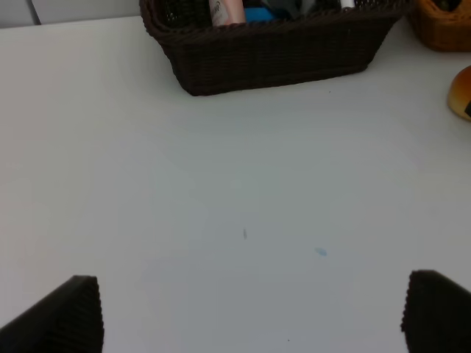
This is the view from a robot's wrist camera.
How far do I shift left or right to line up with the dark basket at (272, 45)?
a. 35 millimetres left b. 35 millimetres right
b
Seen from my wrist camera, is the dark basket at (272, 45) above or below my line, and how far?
19 millimetres up
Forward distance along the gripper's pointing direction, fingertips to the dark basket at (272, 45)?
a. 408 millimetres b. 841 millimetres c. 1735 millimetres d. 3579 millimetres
a
